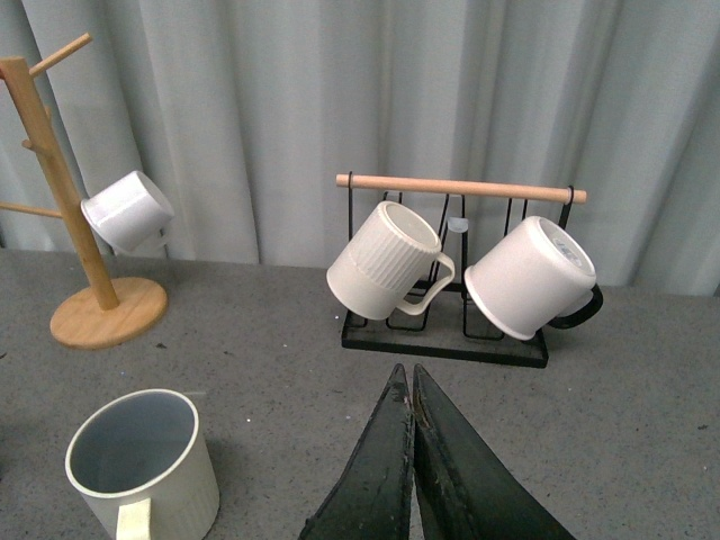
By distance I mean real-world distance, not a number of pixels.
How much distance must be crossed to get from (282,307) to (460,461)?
507mm

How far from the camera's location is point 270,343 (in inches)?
19.93

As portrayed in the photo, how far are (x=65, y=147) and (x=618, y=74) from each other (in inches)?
26.60

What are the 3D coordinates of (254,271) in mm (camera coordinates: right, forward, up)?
(-149, 631, 5)

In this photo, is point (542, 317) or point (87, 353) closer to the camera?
point (542, 317)

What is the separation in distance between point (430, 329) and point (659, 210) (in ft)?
1.13

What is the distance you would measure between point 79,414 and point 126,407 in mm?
154

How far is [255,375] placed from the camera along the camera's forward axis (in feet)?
1.53

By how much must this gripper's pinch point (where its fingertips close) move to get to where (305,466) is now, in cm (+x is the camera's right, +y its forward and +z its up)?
(-5.5, 27.7, -13.9)

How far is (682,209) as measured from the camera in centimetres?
57.6

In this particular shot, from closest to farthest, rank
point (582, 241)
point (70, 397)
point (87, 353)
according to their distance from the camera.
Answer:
point (70, 397), point (87, 353), point (582, 241)

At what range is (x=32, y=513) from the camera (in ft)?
1.13

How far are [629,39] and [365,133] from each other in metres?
0.31

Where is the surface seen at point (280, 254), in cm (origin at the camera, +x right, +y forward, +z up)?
(-11.5, 64.5, 3.0)

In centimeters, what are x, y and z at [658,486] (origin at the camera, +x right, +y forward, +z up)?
(24.4, 36.3, -17.3)

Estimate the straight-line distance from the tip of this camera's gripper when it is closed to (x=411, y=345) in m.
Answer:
0.39

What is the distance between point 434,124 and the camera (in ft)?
1.73

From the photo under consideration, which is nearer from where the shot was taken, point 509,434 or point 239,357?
point 509,434

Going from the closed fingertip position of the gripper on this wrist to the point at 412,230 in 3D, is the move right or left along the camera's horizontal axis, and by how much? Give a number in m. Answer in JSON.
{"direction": "right", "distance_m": 0.042}

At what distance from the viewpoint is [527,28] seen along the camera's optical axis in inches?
19.15

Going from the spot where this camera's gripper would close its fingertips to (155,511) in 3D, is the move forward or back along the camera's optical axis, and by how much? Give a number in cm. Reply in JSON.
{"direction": "forward", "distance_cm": 17.0}

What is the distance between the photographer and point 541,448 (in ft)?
1.29

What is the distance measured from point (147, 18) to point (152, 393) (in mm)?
385

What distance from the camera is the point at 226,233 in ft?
2.04

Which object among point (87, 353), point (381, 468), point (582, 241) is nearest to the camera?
point (381, 468)

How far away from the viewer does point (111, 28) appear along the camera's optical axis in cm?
51.3

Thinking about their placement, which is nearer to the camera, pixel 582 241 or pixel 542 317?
pixel 542 317
